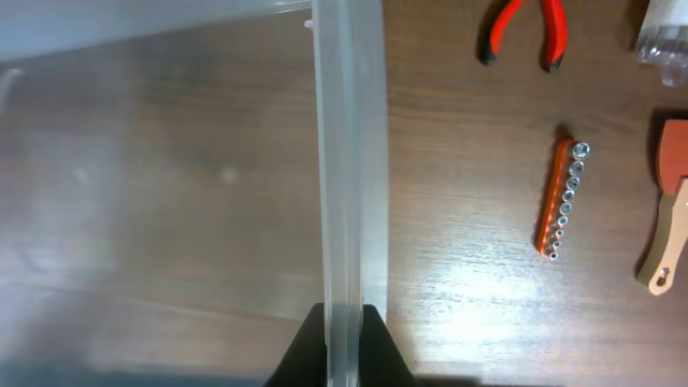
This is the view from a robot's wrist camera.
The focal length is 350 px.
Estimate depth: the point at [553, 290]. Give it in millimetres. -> 384 millimetres
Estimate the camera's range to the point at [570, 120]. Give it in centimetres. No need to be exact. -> 33 centimetres
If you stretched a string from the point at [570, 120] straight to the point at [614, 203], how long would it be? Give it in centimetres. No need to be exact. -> 10 centimetres
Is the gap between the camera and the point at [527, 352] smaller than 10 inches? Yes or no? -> no
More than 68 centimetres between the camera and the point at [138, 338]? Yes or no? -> no
